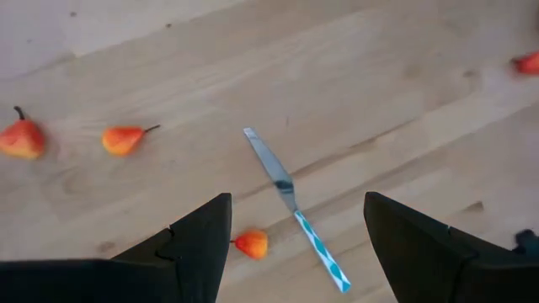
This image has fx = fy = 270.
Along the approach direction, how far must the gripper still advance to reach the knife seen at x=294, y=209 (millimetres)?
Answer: About 169 millimetres
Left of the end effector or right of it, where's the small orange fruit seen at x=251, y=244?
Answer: Left
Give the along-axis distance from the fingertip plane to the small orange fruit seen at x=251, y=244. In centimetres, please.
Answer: About 14.1 centimetres
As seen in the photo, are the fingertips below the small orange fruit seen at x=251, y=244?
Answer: No
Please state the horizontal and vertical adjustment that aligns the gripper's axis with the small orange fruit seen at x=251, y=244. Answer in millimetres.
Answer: Left: 32 millimetres, down: 132 millimetres
